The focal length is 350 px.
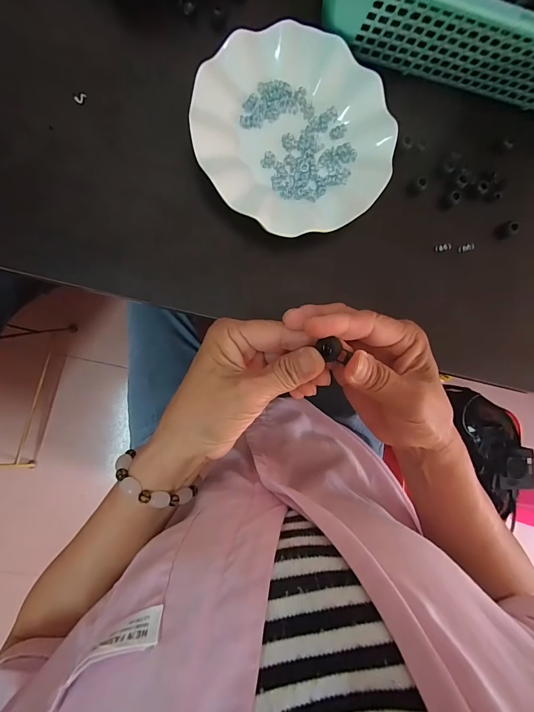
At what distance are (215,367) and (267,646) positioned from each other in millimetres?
141

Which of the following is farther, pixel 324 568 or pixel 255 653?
pixel 324 568

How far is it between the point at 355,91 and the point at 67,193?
0.912ft

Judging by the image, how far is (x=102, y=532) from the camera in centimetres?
24.6

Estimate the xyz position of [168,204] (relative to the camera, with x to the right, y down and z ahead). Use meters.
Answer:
(-0.088, -0.135, 0.311)

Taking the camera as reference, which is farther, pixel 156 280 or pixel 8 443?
pixel 8 443

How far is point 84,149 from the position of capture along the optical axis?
0.301m

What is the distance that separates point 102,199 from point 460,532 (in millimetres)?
410

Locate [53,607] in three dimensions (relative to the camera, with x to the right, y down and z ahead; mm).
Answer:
(-155, 182, 251)

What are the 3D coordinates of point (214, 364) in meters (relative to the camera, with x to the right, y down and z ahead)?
(-0.033, 0.005, 0.216)

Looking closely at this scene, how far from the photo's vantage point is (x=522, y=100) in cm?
35.7

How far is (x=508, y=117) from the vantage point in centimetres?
36.7

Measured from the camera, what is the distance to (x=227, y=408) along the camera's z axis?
0.202 m

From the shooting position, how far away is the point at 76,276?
0.936 ft

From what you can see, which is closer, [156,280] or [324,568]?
[324,568]

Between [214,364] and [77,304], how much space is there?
2.916 ft

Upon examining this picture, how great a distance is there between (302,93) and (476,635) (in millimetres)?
417

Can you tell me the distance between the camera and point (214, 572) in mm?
171

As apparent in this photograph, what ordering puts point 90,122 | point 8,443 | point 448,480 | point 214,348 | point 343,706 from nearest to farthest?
1. point 343,706
2. point 214,348
3. point 448,480
4. point 90,122
5. point 8,443

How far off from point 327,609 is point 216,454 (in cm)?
11.0

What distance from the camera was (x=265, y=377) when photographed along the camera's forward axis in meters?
0.209

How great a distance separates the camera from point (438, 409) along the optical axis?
0.229 metres

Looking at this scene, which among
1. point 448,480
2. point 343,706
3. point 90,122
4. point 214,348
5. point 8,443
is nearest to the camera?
point 343,706
